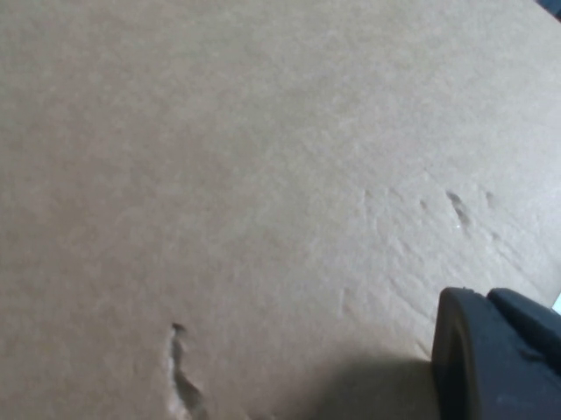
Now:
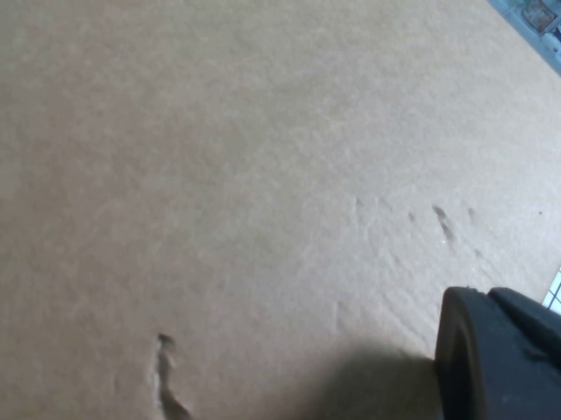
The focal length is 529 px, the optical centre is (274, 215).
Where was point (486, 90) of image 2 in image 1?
[509, 73]
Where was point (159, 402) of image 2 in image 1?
[173, 383]
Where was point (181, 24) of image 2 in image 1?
[192, 42]
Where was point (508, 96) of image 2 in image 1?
[533, 77]
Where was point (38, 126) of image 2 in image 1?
[64, 148]
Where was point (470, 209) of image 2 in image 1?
[488, 193]
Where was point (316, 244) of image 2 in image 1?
[324, 236]
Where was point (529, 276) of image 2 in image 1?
[551, 255]
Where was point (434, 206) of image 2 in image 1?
[448, 192]
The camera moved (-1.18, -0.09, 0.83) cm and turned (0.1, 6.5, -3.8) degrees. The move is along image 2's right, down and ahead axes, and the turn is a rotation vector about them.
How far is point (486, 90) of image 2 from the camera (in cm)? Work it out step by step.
In image 1: (509, 73)
Lens distortion: small
Corrected for the turn = (509, 73) rotated by (-0.1, -6.5, 3.8) degrees = (449, 93)
Parallax in x = 449 - 486 = -37 px
Pixels from centre = 449 - 274 = 175 px
Depth = (focal length × move right - pixels from centre × move ahead) / parallax = (529 × (-1.18) - 175 × 0.83) / (-37) = (-624.22 - 145.25) / (-37) = -769.47 / (-37) = 20.8 cm
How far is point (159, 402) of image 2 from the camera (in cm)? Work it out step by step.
In image 1: (173, 383)
Lens distortion: small
Corrected for the turn = (173, 383) rotated by (-0.1, -6.5, 3.8) degrees = (98, 380)
Parallax in x = 98 - 159 = -61 px
Pixels from centre = 98 - 274 = -176 px
Depth = (focal length × move right - pixels from centre × move ahead) / parallax = (529 × (-1.18) - (-176) × 0.83) / (-61) = (-624.22 - (-146.08)) / (-61) = -478.14 / (-61) = 7.8 cm
